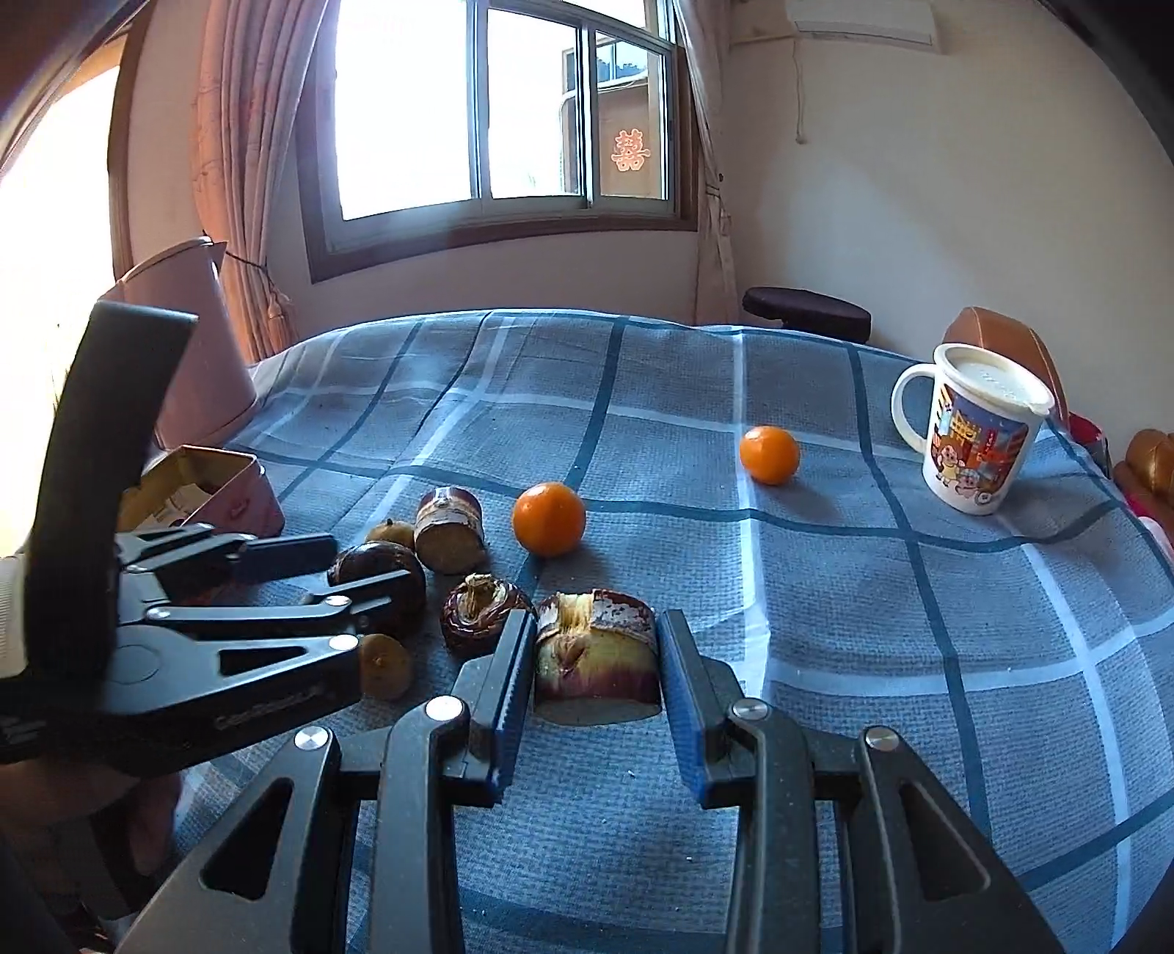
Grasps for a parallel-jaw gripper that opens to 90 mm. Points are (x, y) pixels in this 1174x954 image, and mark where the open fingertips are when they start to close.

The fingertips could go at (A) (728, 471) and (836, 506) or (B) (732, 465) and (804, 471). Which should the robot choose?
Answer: B

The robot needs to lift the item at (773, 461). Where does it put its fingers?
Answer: [[710, 449], [823, 482]]

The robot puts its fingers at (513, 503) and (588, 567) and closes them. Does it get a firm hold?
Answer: Yes

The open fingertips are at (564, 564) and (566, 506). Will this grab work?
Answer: Yes

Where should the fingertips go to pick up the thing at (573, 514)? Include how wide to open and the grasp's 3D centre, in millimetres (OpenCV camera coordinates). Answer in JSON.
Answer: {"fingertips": [[497, 539], [600, 526]], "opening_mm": 50, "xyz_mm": [-20, 13, 217]}

